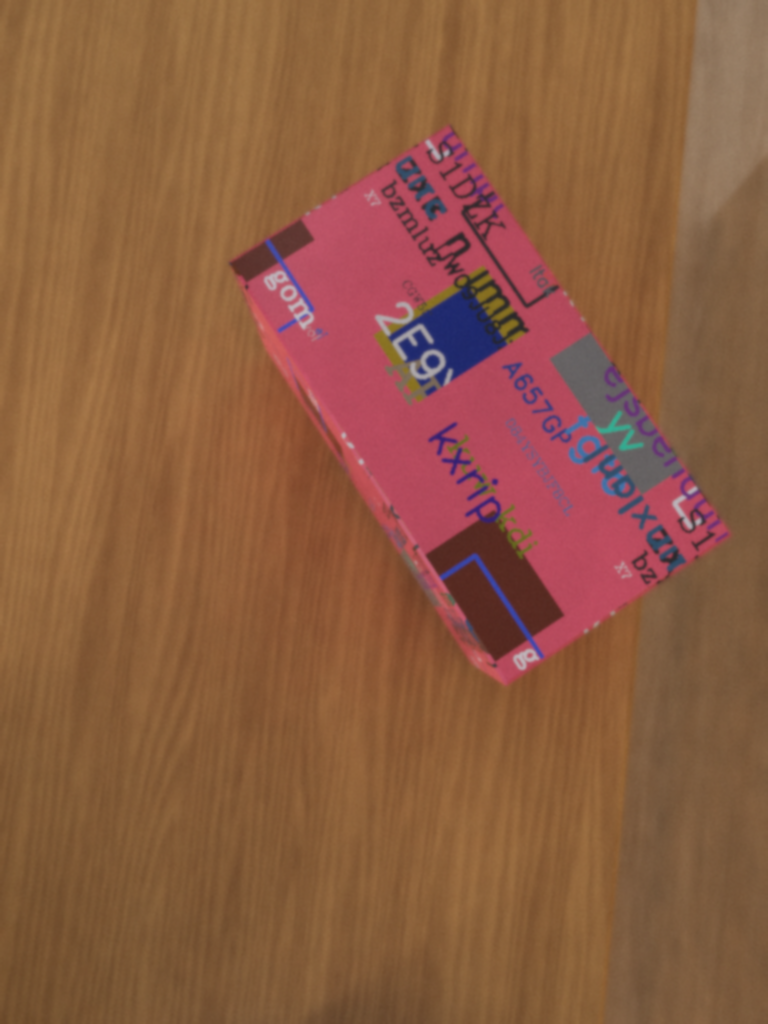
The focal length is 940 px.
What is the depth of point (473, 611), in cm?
21.0
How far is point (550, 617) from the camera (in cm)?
21.0
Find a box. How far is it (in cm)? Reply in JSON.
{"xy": [474, 407], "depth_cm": 21.4}
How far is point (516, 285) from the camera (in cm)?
21.7
